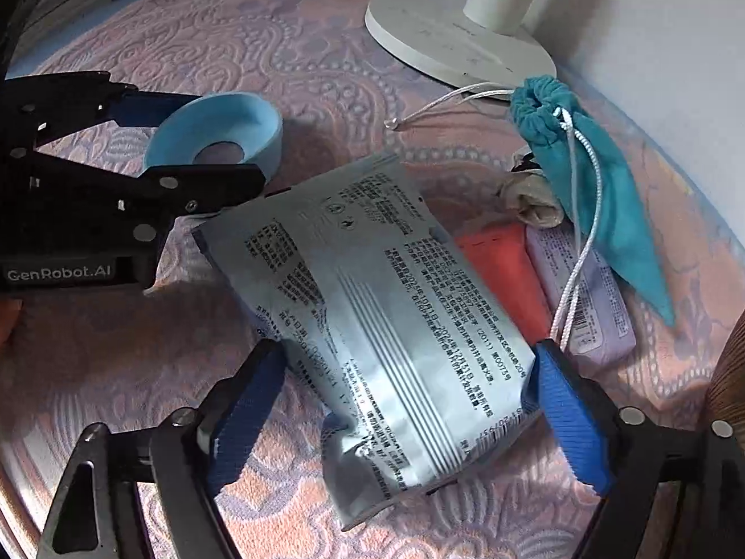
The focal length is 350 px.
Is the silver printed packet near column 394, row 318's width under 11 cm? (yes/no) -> yes
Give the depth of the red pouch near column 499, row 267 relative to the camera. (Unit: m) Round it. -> 0.14 m
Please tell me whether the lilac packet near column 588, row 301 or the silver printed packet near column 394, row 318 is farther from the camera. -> the lilac packet
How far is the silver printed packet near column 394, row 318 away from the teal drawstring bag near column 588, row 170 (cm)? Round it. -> 9 cm
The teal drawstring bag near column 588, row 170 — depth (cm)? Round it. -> 11 cm
